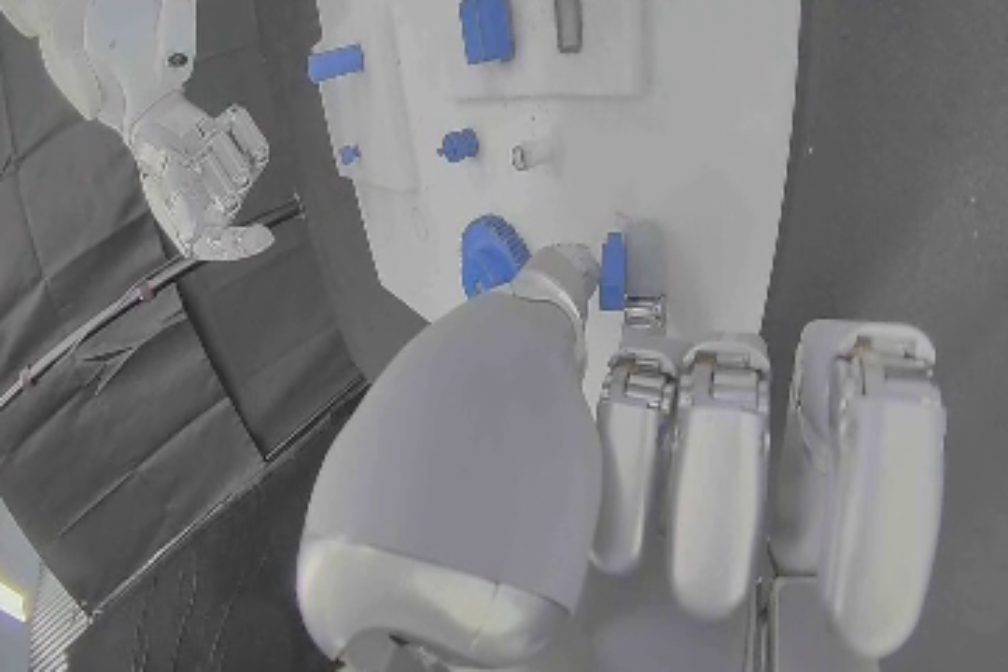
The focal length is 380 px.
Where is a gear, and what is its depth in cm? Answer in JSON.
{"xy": [494, 256], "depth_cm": 19.9}
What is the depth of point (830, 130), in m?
0.088
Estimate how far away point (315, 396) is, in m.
1.135
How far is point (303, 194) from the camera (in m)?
0.601
